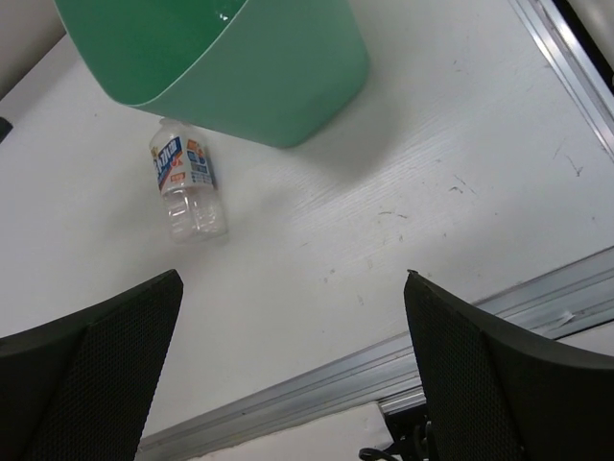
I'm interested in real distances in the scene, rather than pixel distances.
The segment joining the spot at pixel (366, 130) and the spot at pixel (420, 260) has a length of 176 millimetres.
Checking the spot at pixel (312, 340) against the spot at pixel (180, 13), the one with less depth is the spot at pixel (180, 13).
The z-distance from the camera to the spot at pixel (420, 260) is 456 millimetres.
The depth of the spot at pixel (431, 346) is 117 millimetres.
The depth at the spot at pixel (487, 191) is 427 millimetres.
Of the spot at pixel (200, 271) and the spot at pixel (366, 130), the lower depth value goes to the spot at pixel (366, 130).
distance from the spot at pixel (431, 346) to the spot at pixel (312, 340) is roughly 409 millimetres
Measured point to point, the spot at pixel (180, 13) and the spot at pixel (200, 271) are 342 millimetres apart.
